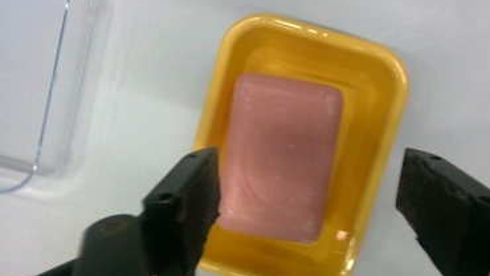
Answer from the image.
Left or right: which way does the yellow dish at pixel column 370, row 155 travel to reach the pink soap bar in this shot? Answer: left
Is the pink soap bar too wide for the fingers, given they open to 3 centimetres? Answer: Yes.
